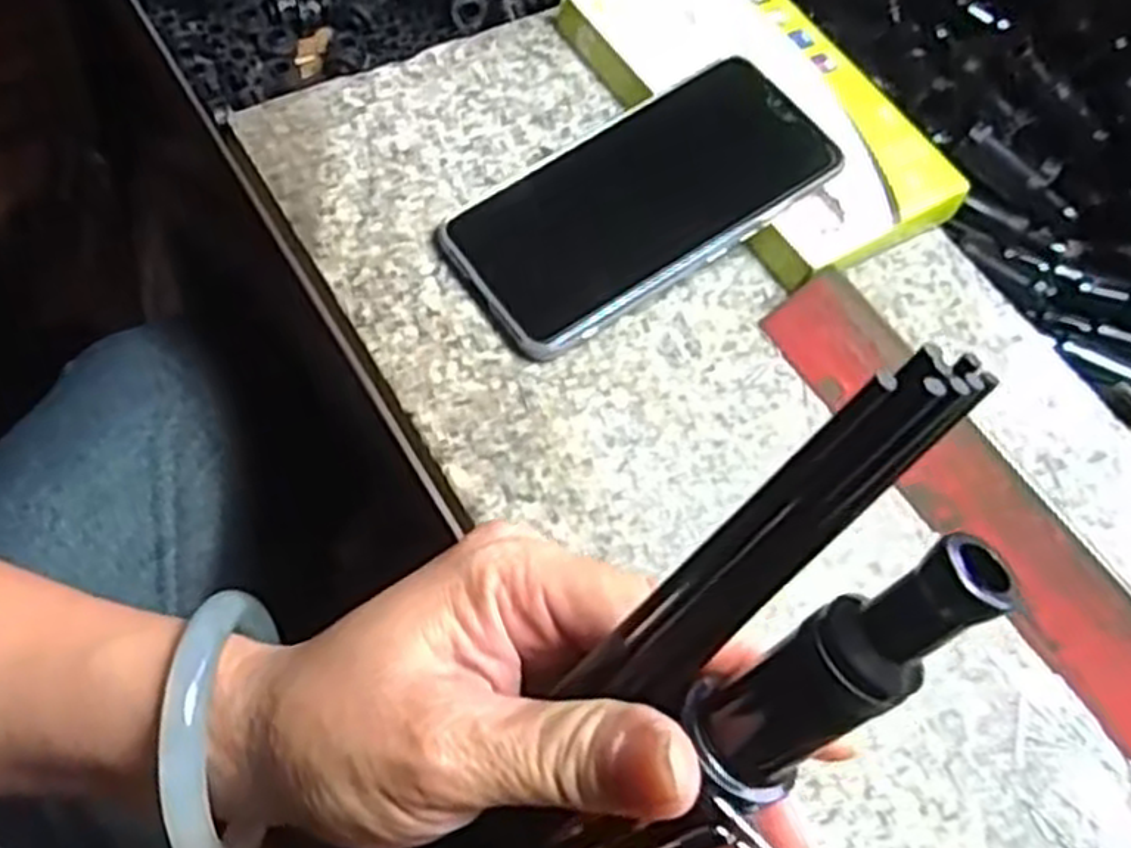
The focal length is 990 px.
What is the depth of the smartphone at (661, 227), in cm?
40.6
